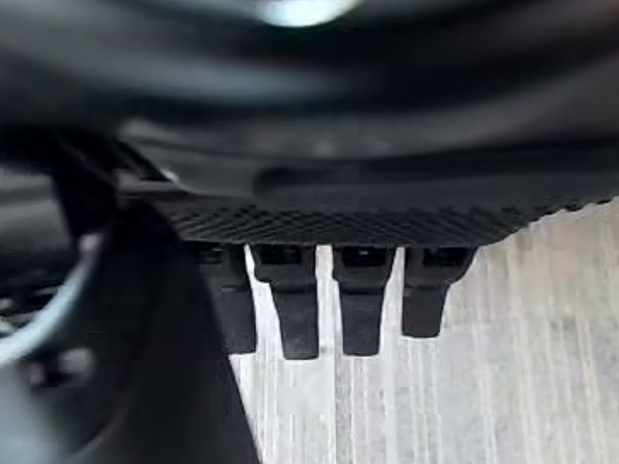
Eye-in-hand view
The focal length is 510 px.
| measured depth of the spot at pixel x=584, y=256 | 25 inches |
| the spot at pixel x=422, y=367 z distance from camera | 26 inches |
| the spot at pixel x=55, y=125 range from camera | 2 inches |
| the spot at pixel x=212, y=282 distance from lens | 4 inches |
